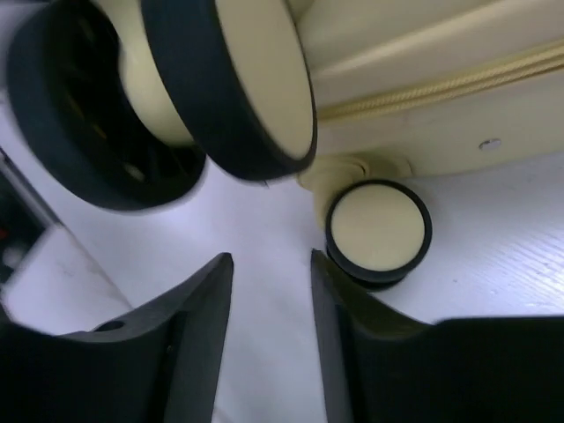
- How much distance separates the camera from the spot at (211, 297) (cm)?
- Roughly 10.4 cm from the viewpoint.
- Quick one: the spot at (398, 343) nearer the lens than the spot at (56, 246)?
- yes
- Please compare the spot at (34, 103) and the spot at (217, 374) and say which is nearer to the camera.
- The spot at (34, 103) is closer.
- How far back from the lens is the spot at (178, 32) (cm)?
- 6.1 cm, roughly.
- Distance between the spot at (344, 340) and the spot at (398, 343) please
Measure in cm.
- Roughly 3.2 cm in a straight line.
